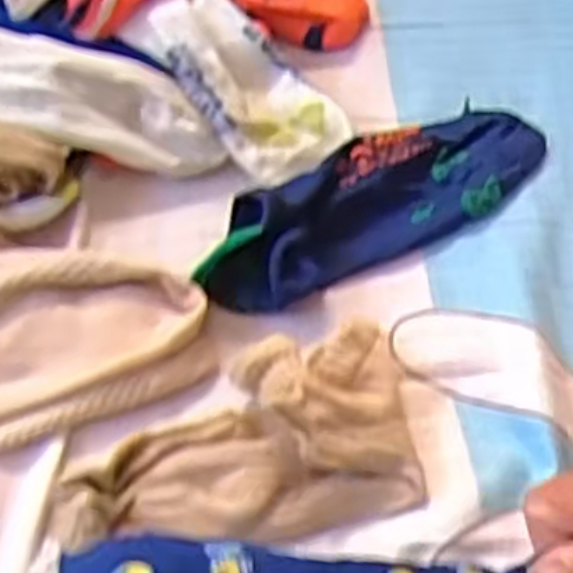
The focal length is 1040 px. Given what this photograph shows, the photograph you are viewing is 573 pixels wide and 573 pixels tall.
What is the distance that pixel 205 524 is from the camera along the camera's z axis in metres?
0.388

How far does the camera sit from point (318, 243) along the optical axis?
46.0cm

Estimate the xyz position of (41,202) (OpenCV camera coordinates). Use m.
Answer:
(-0.108, -0.037, 0.465)

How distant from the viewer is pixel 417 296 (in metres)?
0.461

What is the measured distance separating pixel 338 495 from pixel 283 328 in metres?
0.084

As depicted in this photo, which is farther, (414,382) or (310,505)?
(414,382)

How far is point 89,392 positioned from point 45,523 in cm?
5.6

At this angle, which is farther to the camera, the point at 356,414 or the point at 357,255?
the point at 357,255

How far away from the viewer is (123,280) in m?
0.434

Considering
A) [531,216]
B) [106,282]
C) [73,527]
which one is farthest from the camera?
[531,216]

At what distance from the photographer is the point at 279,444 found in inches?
15.63

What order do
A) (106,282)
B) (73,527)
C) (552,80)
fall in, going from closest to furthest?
(73,527) → (106,282) → (552,80)

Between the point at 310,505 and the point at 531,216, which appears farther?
the point at 531,216

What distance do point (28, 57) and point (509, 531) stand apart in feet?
0.989

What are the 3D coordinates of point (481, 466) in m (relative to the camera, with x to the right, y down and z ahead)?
(0.077, 0.071, 0.409)

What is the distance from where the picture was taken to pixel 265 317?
449mm

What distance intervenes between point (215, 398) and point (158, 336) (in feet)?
0.112

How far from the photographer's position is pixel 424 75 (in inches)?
21.45

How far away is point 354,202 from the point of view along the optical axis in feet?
1.550

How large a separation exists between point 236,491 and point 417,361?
9.9cm

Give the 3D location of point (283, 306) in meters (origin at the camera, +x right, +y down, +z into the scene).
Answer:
(-0.001, 0.008, 0.450)

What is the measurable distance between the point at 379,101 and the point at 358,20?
0.186 feet

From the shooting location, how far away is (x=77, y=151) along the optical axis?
0.487 m
